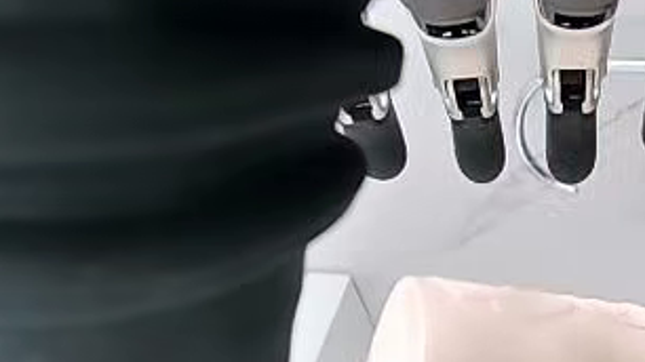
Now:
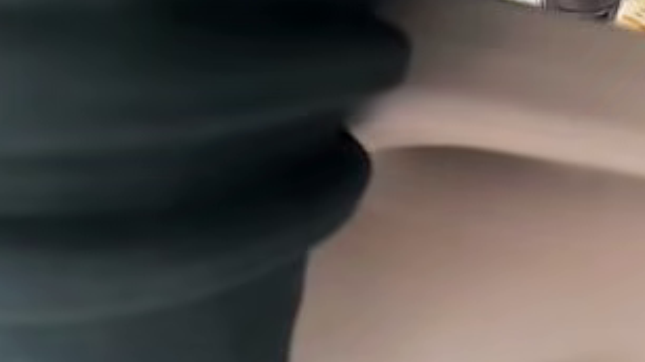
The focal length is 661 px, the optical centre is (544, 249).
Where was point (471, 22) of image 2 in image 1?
moved
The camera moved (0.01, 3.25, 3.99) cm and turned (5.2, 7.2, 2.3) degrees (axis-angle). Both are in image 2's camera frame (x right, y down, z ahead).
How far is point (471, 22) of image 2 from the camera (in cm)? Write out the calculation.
Match in image 1: it moved, so can't triangulate
Estimated depth: about 7.1 cm
